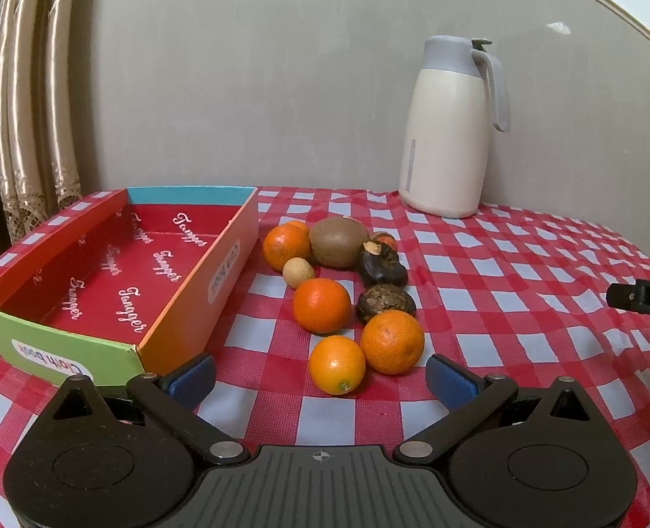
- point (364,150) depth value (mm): 530
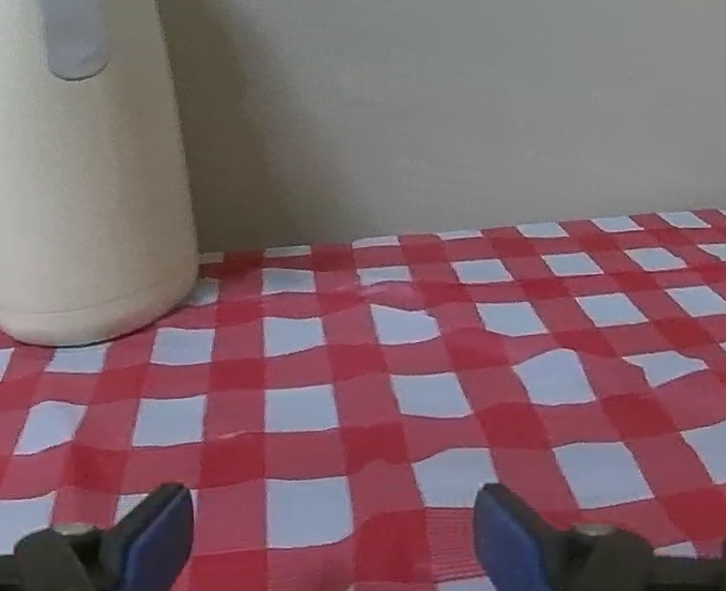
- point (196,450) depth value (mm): 274
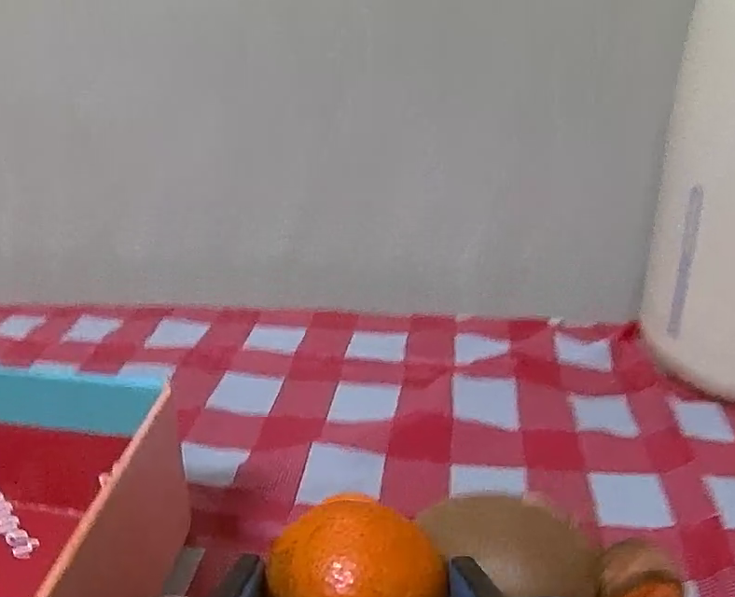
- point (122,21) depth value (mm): 409
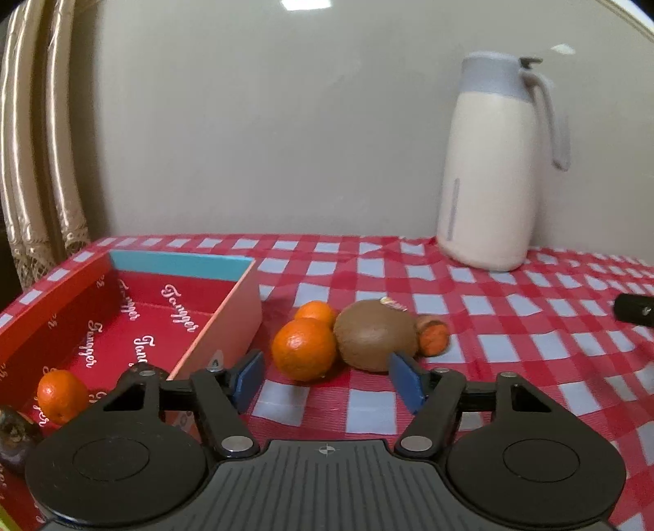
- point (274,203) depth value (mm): 463
